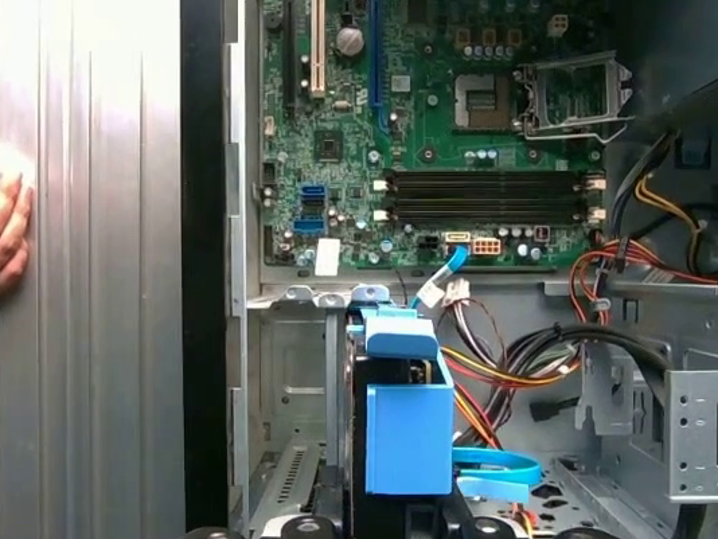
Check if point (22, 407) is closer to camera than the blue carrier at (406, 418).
No.
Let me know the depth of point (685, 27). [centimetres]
29.6 centimetres.
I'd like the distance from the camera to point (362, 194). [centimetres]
38.0 centimetres.
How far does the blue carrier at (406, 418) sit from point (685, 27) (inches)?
11.6 inches.
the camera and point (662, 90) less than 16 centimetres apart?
No.
